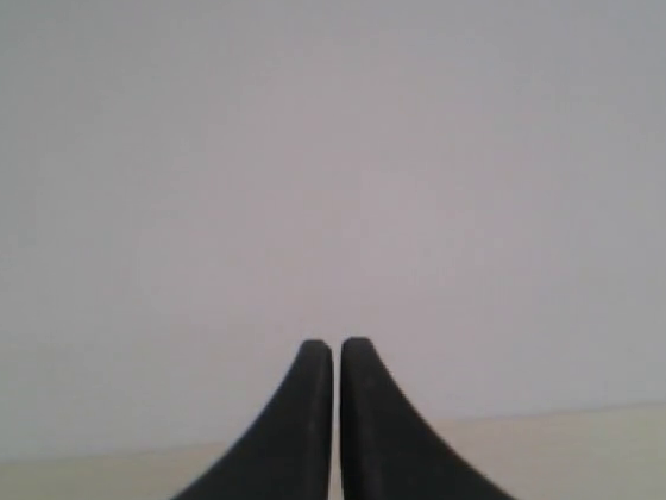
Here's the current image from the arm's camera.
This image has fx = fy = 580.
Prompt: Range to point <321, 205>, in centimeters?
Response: Depth: 65.3 cm.

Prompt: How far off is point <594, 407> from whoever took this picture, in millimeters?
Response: That's 677 mm.

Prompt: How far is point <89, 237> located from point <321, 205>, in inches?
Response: They're about 11.0 in apart.

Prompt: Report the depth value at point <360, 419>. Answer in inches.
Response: I'd estimate 3.4 in.

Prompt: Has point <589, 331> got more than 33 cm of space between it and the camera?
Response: Yes.

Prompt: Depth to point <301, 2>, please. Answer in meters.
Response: That's 0.591 m.

